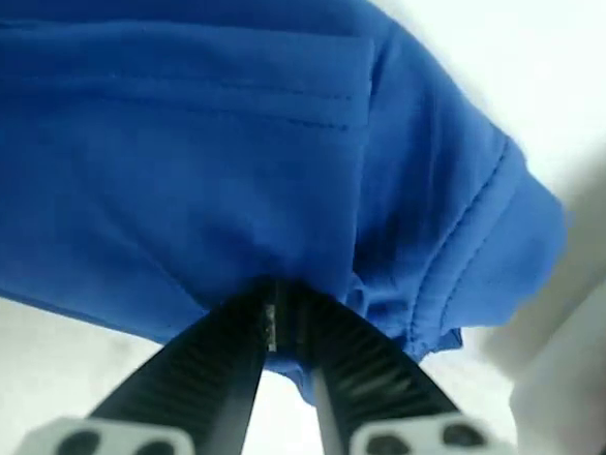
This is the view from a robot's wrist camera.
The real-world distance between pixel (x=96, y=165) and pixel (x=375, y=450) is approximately 0.103 m.
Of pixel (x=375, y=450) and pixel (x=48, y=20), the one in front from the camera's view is pixel (x=375, y=450).
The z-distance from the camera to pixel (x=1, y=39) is 0.119 m.
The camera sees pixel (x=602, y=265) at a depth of 0.140 m.
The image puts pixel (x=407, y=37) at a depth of 0.115 m.
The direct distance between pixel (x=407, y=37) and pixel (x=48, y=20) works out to 0.089 m.
